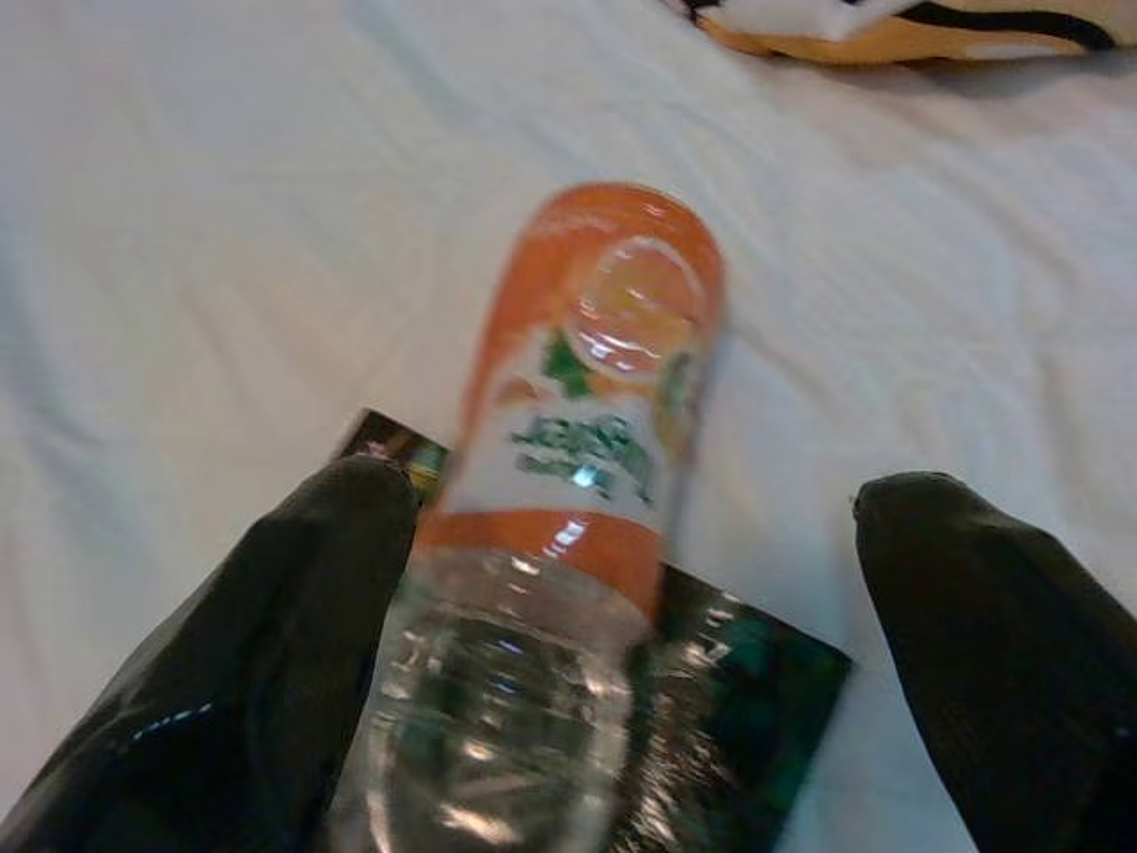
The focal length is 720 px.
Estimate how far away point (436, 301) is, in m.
0.24
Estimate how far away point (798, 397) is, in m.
0.20
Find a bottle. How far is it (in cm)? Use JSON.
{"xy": [562, 445], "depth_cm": 15.2}
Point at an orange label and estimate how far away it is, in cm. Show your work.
Position in the image: (601, 327)
Edges: (482, 353), (693, 416)
Apparent span = sqrt((693 - 482)^2 + (416 - 353)^2) = 220 px
Physical span: about 5.3 cm
Distance = focal length * physical span / apparent span = 720 * 5.3 / 220 = 17.3 cm
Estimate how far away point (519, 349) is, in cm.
16.5
